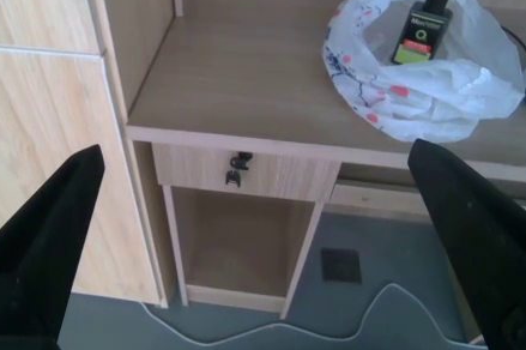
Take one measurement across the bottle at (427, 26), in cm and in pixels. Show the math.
Actual size ≈ 5.7 cm
Edge pixels: (407, 18), (444, 34)
Size in pixels = √((444 − 407)² + (34 − 18)²) = 40 px
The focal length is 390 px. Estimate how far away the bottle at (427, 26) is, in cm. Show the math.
Depth = focal length × actual size / size in pixels = 390 × 5.7 / 40 = 55.6 cm
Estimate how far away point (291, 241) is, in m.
0.90
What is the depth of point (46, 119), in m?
0.54
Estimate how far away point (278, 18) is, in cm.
71.9
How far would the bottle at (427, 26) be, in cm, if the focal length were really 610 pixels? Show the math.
Depth = focal length × actual size / size in pixels = 610 × 5.7 / 40 = 86.9 cm
